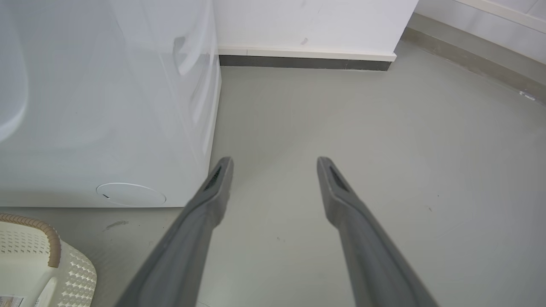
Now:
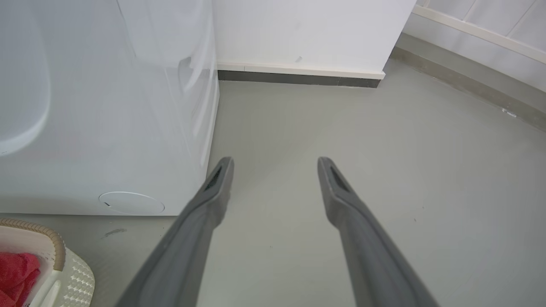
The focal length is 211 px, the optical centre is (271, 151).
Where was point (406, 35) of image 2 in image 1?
[418, 15]
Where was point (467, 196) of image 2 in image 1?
[485, 184]
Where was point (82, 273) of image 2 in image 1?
[82, 268]
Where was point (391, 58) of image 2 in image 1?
[403, 39]
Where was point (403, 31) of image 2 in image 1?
[415, 11]
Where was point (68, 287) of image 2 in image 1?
[66, 283]
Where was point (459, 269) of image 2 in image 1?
[477, 261]
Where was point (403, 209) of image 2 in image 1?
[417, 198]
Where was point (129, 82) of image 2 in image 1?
[112, 57]
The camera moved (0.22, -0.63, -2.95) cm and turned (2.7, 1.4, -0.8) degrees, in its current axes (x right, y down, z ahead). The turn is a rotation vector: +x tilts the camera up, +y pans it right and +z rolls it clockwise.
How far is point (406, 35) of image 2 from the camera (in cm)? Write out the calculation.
In image 1: (418, 15)
Lens distortion: small
With the camera's turn undone = (418, 15) rotated by (-2.7, -1.4, 0.8) degrees = (408, 33)
Disparity in x = 408 - 406 = 2 px, too small to triangulate
Depth by eye ≈ 123.1 cm
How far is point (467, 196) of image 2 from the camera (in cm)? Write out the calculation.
In image 1: (485, 184)
Lens distortion: too large to triangulate
Depth by eye ≈ 58.6 cm
